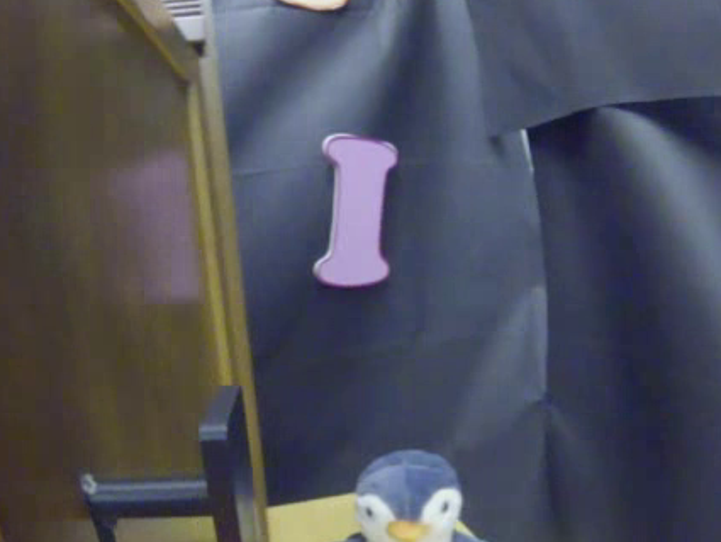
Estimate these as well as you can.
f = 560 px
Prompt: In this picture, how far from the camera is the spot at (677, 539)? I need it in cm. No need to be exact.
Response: About 59 cm.

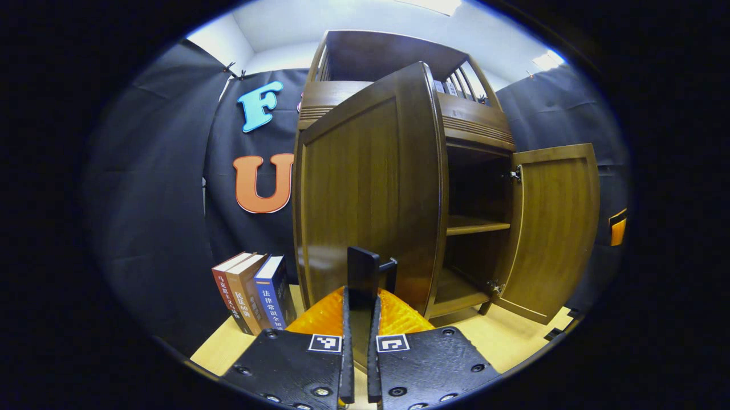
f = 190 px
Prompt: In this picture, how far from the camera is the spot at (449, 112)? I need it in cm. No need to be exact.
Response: About 33 cm.

